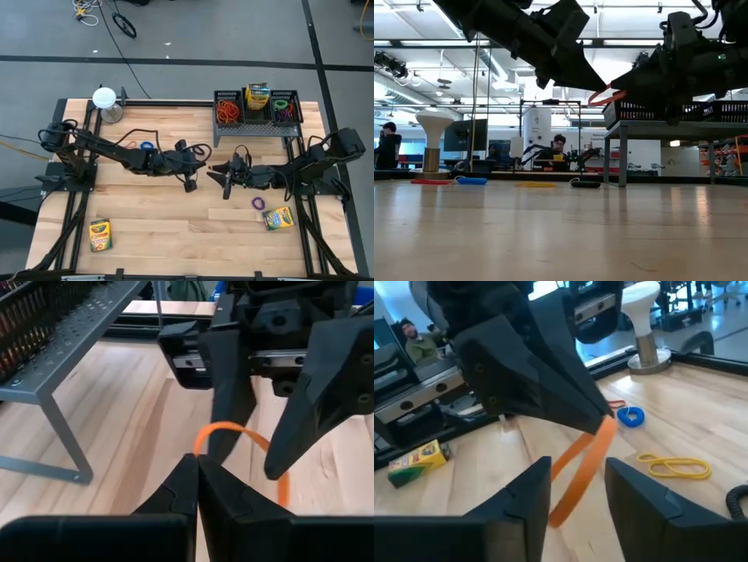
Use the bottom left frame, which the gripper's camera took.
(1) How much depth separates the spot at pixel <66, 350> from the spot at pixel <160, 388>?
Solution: The camera's distance to the spot at pixel <160, 388> is greater than its distance to the spot at pixel <66, 350> by 169 millimetres.
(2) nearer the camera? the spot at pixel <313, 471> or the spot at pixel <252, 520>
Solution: Between the spot at pixel <313, 471> and the spot at pixel <252, 520>, the one that comes first in depth is the spot at pixel <252, 520>.
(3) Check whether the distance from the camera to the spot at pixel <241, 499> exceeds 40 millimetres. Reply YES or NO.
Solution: YES
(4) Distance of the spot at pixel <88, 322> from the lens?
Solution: The camera's distance to the spot at pixel <88, 322> comes out to 259 millimetres.
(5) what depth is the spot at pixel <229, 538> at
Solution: The camera's distance to the spot at pixel <229, 538> comes out to 63 millimetres.
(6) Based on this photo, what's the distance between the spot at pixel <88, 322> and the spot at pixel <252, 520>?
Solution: A string stretched from the spot at pixel <88, 322> to the spot at pixel <252, 520> would measure 266 millimetres.
